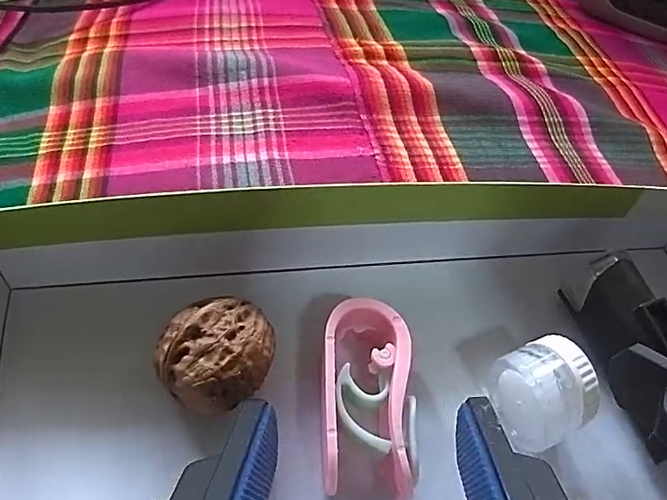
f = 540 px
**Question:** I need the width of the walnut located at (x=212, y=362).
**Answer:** 1.1 in.

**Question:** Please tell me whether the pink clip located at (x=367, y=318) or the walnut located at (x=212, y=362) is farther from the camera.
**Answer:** The pink clip.

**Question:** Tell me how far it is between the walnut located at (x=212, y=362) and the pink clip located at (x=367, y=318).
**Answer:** 1.6 in.

